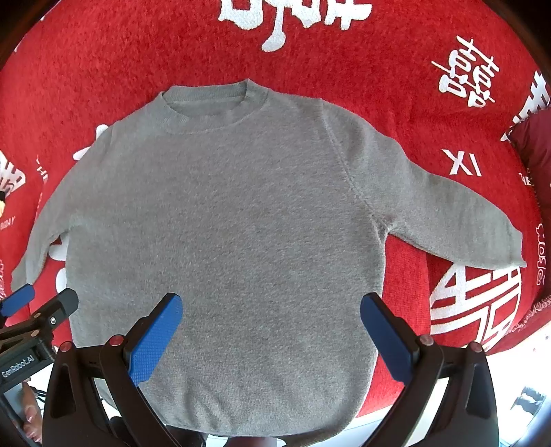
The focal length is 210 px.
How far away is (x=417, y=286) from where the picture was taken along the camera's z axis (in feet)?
0.692

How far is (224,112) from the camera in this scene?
0.816 ft

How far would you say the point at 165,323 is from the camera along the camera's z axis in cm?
8.5

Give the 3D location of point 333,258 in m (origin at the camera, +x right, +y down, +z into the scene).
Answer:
(0.061, 0.024, 0.199)

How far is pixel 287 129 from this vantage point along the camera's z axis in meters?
0.238

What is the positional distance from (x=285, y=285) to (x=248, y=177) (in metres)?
0.118

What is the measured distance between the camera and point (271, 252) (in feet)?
0.660

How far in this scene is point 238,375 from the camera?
17.6cm

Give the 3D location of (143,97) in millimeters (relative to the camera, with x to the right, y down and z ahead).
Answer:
(-192, -208, 228)

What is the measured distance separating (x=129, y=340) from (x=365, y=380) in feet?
0.736

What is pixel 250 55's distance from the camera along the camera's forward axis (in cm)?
19.9

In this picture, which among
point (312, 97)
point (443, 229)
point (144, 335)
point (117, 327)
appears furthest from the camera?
point (312, 97)

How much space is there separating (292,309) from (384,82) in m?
0.345

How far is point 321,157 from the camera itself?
0.741 ft

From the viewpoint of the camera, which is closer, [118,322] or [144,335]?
[144,335]

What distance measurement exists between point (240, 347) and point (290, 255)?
103mm

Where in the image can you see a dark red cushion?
(534, 144)

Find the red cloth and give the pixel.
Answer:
[413,52]

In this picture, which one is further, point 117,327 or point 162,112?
point 162,112
